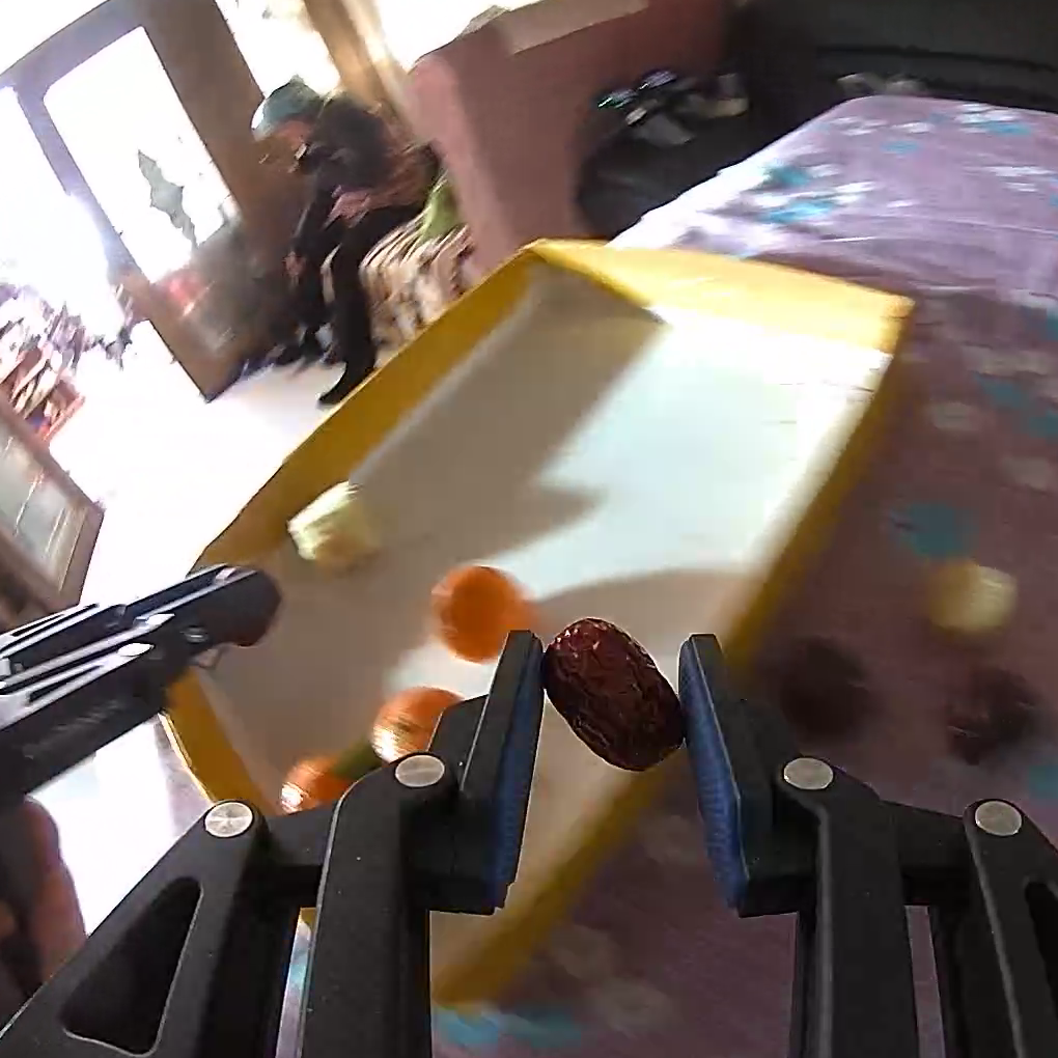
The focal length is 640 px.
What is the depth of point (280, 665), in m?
0.248
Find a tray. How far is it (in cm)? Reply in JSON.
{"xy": [634, 432], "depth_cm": 28.4}
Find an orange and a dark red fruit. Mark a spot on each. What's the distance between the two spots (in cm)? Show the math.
Orange: at (478, 605), depth ≈ 21.0 cm
Dark red fruit: at (605, 685), depth ≈ 10.6 cm
Gap across the image ≈ 4.3 cm
Depth gap = 21.0 − 10.6 = 10.4 cm
Distance = √(gap across the image² + depth gap²) = √(4.3² + 10.4²) = 11.3 cm
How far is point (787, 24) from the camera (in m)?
1.187
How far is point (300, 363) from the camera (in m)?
2.412
